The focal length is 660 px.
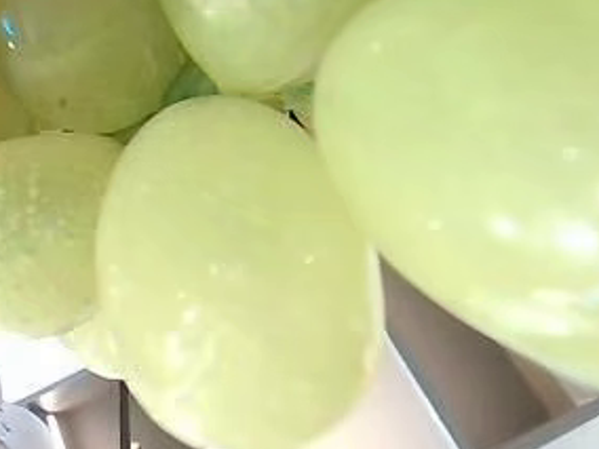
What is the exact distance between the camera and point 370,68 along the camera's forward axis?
0.070 metres

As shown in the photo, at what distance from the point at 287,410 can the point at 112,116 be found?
0.049 metres

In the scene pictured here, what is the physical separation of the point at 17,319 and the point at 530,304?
0.063 meters

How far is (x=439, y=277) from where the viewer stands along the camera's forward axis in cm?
7.4

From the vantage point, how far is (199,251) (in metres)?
0.078

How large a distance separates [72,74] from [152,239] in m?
0.033

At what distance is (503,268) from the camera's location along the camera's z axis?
6.8cm

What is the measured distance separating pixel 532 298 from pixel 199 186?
37mm

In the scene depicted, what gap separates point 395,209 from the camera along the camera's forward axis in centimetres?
7.3

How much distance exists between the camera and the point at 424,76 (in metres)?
0.066

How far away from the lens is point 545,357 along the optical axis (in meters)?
0.075

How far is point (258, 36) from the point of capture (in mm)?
75

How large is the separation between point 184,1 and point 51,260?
0.125 ft

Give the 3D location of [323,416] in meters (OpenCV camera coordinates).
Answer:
(0.003, 0.023, 0.084)

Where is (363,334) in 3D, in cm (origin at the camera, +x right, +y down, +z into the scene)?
(0.7, 1.3, 8.4)

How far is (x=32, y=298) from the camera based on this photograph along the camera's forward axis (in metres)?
0.086

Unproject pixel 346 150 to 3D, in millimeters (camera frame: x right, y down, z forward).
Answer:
(5, -8, 75)

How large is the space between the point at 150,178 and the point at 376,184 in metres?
0.027
